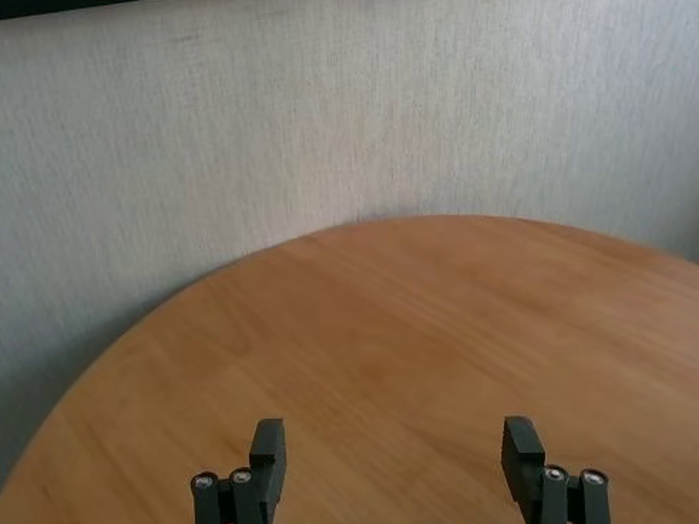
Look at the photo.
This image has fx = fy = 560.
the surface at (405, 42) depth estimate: 521mm
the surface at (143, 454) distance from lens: 365mm
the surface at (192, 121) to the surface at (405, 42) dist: 209mm
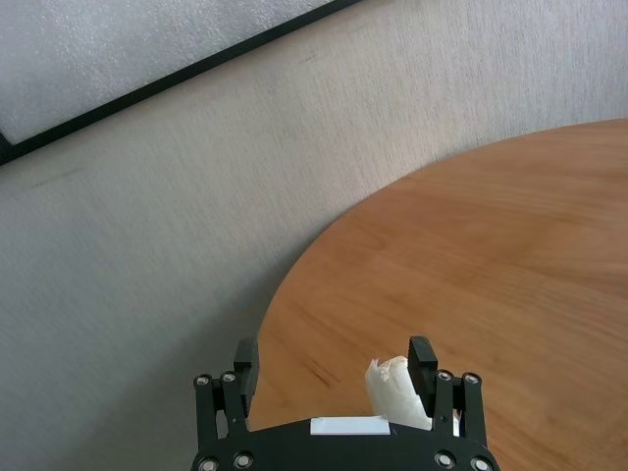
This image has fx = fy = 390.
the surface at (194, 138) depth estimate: 451mm
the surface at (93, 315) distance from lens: 486mm
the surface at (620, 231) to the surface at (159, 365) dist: 560mm
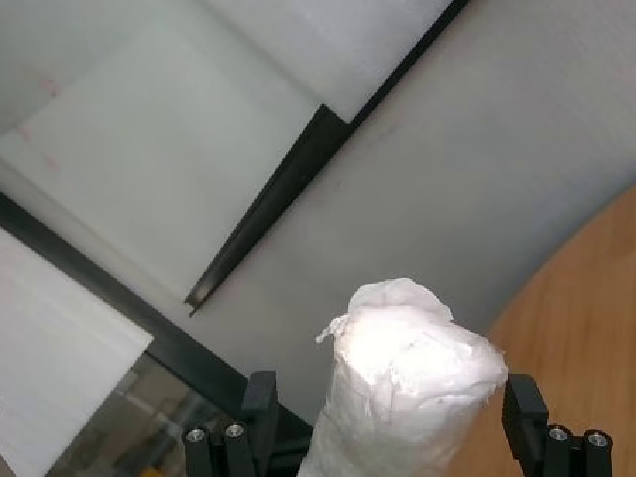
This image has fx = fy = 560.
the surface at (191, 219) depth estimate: 1334mm
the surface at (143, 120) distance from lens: 1086mm
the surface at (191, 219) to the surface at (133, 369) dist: 1253mm
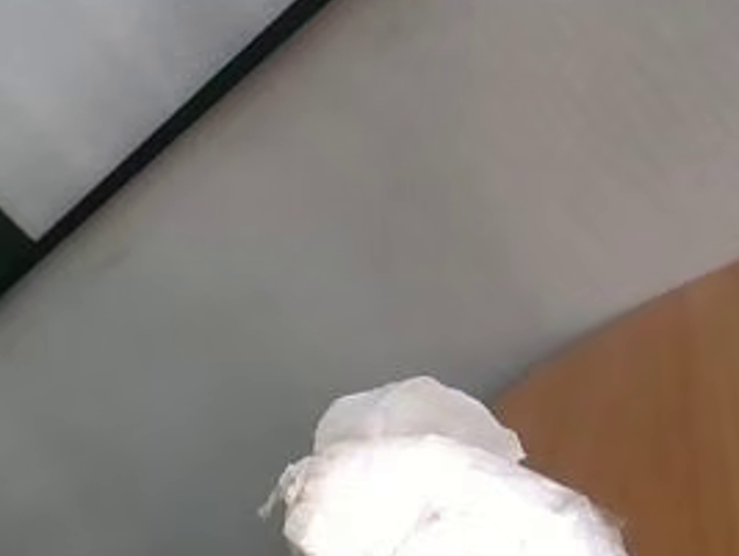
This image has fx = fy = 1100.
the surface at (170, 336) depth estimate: 802mm
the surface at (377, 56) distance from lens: 586mm
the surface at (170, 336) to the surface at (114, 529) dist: 306mm
